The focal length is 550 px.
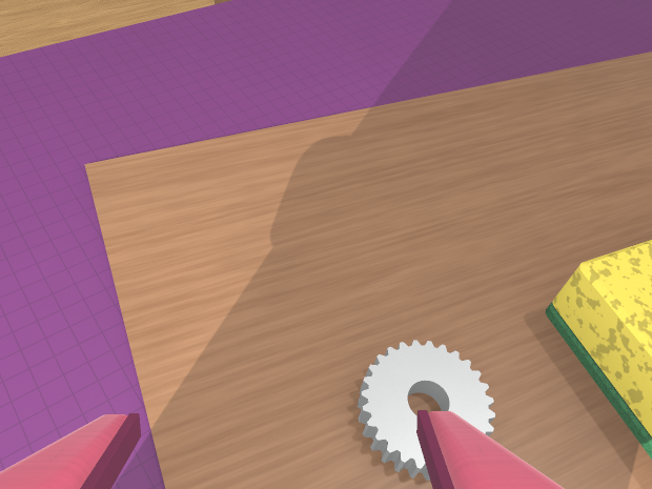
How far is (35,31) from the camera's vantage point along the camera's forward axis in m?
1.611

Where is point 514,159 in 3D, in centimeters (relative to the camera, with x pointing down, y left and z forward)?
(-4.3, -9.6, 27.6)

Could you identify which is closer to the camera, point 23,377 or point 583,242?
point 23,377

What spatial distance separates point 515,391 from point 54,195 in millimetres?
202

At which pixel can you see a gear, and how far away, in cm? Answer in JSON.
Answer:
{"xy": [411, 379], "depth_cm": 18.4}

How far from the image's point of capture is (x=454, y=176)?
264mm

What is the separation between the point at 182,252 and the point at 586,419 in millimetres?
162

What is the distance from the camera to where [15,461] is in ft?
0.551

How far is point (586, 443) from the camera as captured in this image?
186 mm

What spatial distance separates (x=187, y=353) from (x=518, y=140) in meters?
0.200

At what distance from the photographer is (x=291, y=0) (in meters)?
0.357

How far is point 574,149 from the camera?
28.6cm

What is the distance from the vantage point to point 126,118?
26.9 centimetres

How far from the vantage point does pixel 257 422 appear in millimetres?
180

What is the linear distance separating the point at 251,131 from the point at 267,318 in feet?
0.348

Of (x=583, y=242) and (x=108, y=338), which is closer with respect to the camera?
(x=108, y=338)

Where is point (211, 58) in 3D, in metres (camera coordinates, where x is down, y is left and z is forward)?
(-0.105, 0.064, 0.308)

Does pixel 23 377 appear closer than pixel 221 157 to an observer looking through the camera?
Yes
